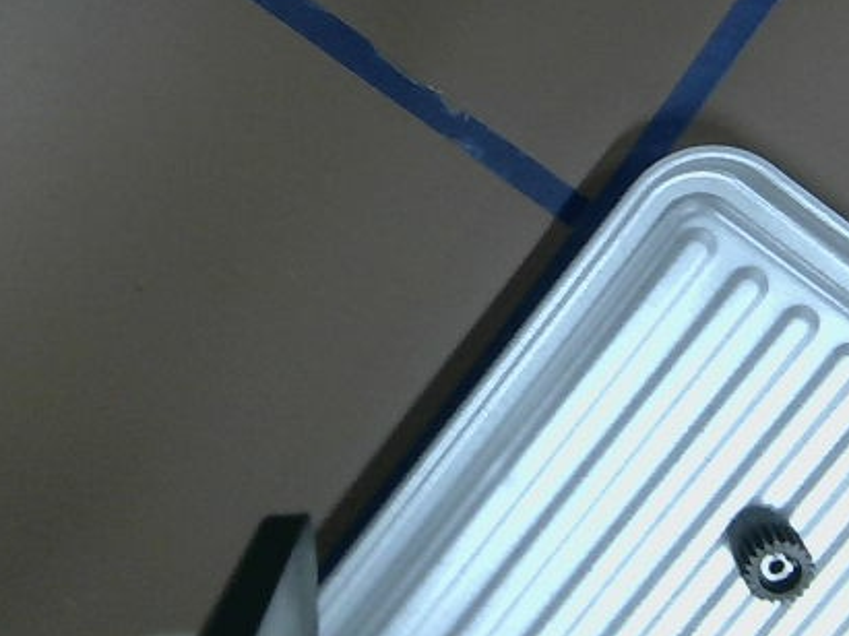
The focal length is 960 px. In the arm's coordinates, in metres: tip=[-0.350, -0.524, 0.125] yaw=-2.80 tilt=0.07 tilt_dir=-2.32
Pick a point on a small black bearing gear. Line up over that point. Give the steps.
Small black bearing gear: at (775, 562)
Going straight down, the gripper lands at: (525, 353)
Offset right in the picture ≈ 0.076 m
Offset up in the picture ≈ -0.070 m
Picture right, in the arm's axes = (cos(yaw), sin(yaw)) = (cos(-2.80), sin(-2.80)) = (-0.942, -0.335)
Picture up, in the arm's axes = (-sin(yaw), cos(yaw)) = (0.335, -0.942)
Move = offset right × picture right + offset up × picture up = 0.076 × (-0.942, -0.335) + (-0.070) × (0.335, -0.942) = (-0.095, 0.040) m
New position = tip + move = (-0.350, -0.524) + (-0.095, 0.040) = (-0.445, -0.484) m
Distance to move = √((-0.095)² + 0.040²) = 0.103 m
Lined up already (within 0.02 m)? 0.103 ≥ 0.02, so no
